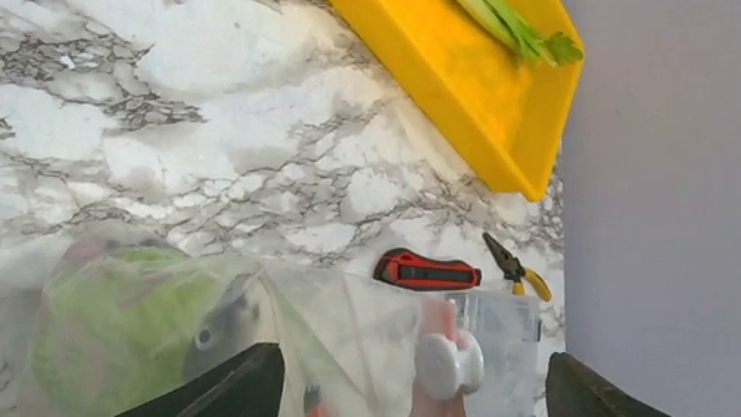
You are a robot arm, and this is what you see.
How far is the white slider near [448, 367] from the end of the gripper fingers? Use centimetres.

2.4 centimetres

